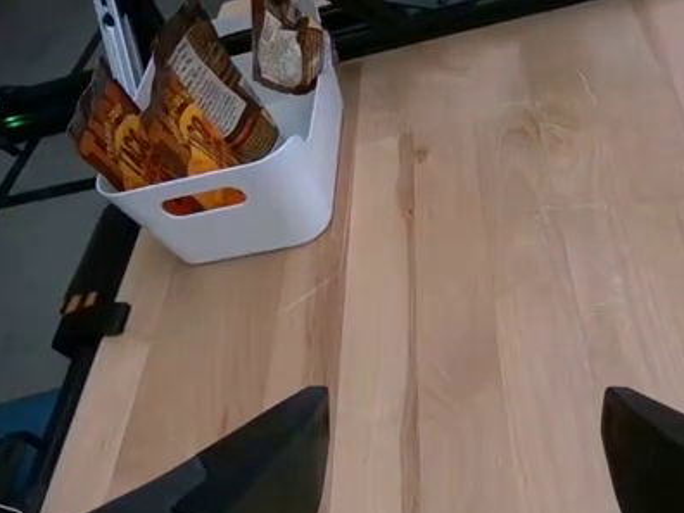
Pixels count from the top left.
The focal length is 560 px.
Teleop check — nudging the hand 430 millimeters forward, would it still be short of the packet at (x=291, y=38)? Answer yes or no.
Answer: No.
Operator question: how far should I jog the arm left/right and up/down to center on the packet at (x=291, y=38)?
Answer: Left by 92 millimeters, up by 94 millimeters.
